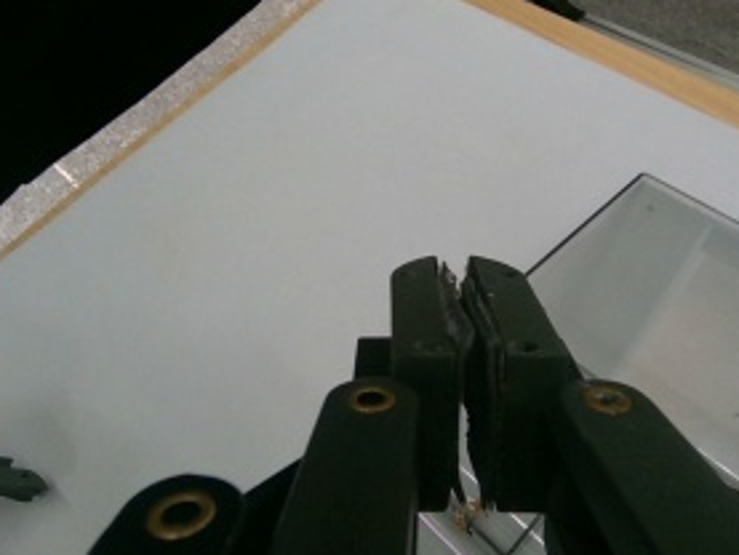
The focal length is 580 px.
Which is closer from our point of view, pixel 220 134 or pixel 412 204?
pixel 412 204

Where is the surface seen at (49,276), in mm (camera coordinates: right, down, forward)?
(-189, -1, 353)

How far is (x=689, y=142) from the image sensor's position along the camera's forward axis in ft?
0.953

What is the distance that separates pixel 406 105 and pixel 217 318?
0.547ft

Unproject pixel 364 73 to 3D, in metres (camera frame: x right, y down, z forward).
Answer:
(-0.003, -0.130, 0.370)

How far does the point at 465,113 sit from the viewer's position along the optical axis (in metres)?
0.336

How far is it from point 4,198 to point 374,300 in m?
1.106

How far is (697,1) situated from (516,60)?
3.611ft

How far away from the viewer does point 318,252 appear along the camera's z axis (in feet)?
1.033

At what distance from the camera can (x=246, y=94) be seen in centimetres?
38.7

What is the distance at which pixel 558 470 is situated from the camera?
7.3cm

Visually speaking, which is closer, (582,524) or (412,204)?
(582,524)

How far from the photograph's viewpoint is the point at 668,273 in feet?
0.860

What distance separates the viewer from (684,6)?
1158 millimetres

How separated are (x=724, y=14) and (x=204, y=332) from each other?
1.277 meters

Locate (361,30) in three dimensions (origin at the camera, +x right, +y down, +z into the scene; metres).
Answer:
(-0.005, -0.166, 0.390)

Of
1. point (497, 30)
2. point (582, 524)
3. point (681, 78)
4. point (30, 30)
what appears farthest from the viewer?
point (30, 30)

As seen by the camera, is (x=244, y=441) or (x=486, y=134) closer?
(x=244, y=441)

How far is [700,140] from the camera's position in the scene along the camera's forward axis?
290 mm

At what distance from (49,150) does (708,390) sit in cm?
121.7

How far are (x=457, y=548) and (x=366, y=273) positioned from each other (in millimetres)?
137

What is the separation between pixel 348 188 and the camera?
33.1 cm

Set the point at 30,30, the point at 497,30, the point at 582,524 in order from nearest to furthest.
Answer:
the point at 582,524 < the point at 497,30 < the point at 30,30
